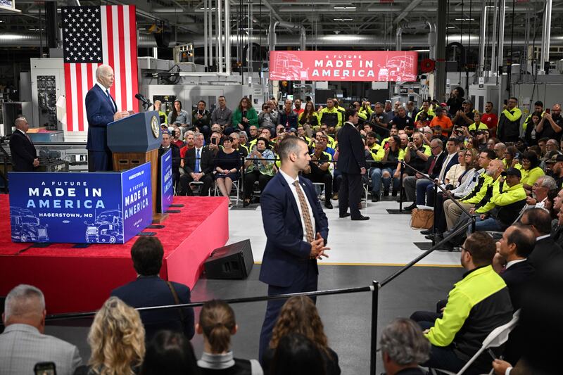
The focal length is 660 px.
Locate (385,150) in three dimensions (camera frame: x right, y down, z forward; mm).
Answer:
(2160, -762, 13789)

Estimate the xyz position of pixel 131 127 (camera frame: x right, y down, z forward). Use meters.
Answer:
(-1.66, -0.66, 7.30)

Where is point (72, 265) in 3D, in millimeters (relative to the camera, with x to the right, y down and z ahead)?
(-2000, 746, 6328)

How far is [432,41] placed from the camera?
22.7 m

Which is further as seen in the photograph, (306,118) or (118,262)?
(306,118)

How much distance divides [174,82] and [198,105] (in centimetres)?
160

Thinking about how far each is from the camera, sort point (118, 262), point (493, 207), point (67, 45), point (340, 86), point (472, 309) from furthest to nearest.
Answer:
point (340, 86), point (67, 45), point (493, 207), point (118, 262), point (472, 309)

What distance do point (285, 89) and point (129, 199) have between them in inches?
1056

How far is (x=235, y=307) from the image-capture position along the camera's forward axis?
6.83 metres

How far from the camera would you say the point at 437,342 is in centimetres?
447

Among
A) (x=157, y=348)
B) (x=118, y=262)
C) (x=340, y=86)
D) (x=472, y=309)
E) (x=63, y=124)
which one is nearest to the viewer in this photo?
(x=157, y=348)

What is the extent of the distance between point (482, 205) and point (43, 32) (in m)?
32.0

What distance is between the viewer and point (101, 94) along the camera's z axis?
743cm

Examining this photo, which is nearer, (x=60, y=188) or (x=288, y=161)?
(x=288, y=161)

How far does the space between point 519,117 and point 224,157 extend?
7.57m

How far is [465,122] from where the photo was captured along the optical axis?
17188mm

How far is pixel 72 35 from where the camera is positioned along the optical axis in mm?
11344

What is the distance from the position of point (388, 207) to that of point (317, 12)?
791 inches

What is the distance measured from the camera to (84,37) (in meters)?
11.4

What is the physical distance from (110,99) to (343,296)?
11.3 ft

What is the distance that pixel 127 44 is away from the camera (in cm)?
1162

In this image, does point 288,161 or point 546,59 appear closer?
point 288,161

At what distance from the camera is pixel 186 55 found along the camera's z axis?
2314 centimetres
